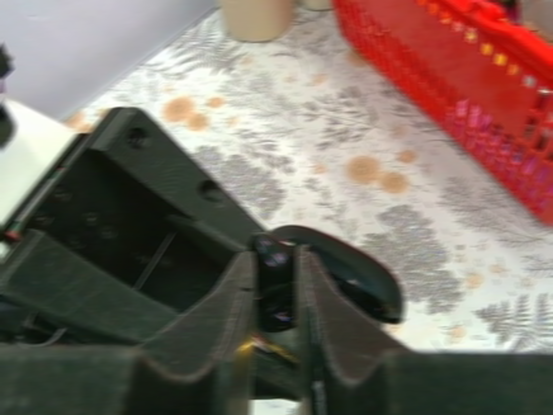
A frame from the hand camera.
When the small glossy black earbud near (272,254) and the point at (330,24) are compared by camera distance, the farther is the point at (330,24).
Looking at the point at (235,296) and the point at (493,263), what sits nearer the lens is the point at (235,296).
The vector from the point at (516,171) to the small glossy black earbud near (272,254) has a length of 41 centimeters.
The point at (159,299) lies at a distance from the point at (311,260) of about 9 centimeters.
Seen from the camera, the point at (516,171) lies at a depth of 49 centimeters.
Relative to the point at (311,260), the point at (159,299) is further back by 7 centimeters.
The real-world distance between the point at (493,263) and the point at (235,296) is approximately 48 centimeters.
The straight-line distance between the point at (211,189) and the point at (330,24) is 60 centimeters.
